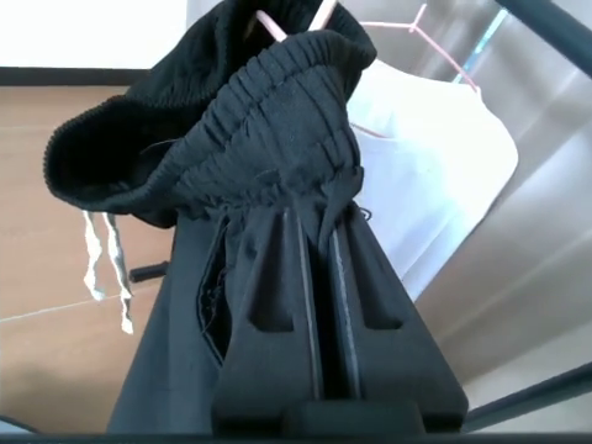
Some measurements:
Say the depth of the surface at (14,315). Answer in cm.

108.8

Say the depth of the surface at (37,375). Answer in cm.

102.4

Say the depth of the surface at (49,83). Answer in cm.

172.4

Say the depth of the surface at (299,99). Answer in cm.

12.8

Say the depth of the surface at (527,378). Answer in cm.

64.3

